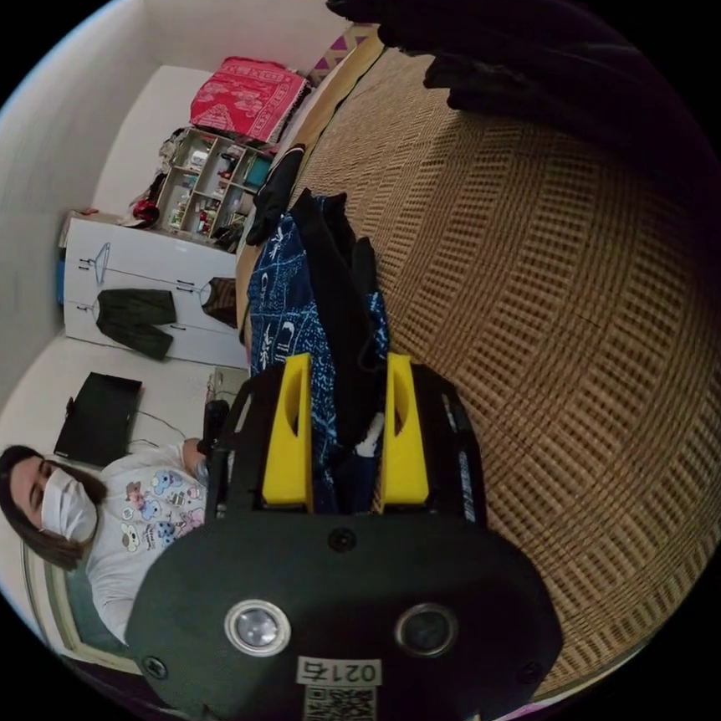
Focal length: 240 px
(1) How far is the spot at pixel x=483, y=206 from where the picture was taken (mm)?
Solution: 145 mm
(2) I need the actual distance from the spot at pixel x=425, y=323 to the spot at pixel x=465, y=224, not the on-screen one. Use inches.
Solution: 3.4 in
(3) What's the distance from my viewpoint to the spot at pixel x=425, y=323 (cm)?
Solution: 18.5 cm
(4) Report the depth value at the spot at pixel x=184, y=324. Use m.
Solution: 2.307 m
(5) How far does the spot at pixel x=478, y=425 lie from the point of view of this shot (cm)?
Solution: 14.0 cm
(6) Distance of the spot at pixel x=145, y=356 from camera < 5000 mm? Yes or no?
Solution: yes
